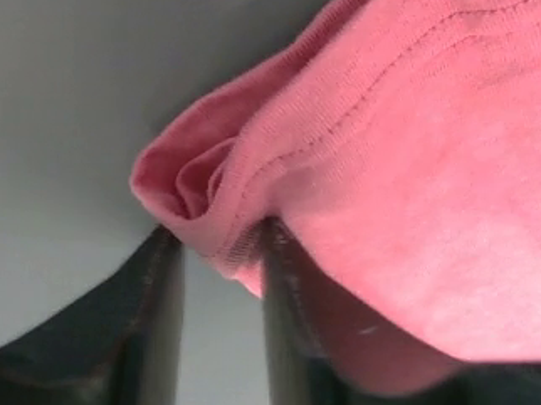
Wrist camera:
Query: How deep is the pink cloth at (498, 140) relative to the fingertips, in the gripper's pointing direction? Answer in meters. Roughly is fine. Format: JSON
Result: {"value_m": 0.01}
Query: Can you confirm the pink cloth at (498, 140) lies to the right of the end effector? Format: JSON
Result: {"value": true}
